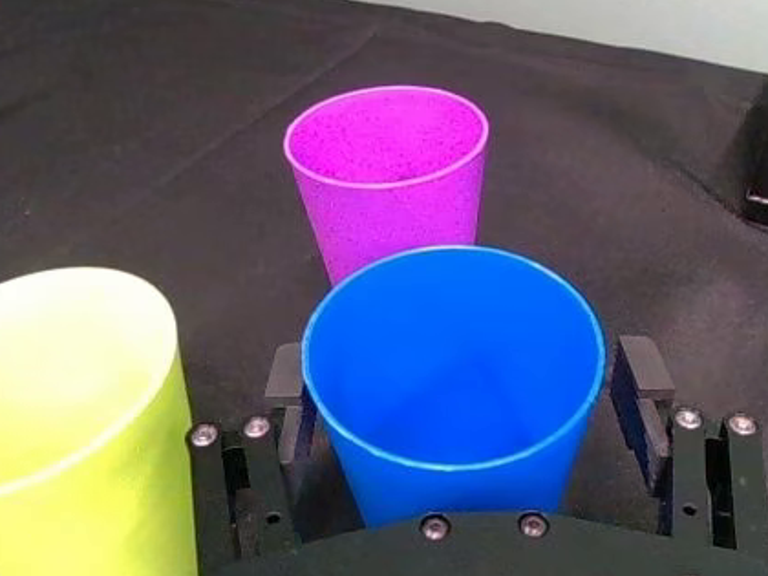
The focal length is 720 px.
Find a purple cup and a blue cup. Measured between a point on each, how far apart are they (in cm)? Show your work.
Purple cup: pixel (388, 187), depth ~ 19.4 cm
Blue cup: pixel (452, 377), depth ~ 19.6 cm
Gap in the image plane ~ 5.4 cm
Depth gap = 19.6 - 19.4 = 0.2 cm
Total distance = sqrt(gap in the image plane**2 + depth gap**2) = sqrt(5.4**2 + 0.2**2) = 5.4 cm
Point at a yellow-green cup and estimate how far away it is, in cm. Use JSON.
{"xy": [30, 450], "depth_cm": 18.4}
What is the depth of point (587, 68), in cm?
43.5
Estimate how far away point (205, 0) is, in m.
0.569
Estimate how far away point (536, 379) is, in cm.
18.3
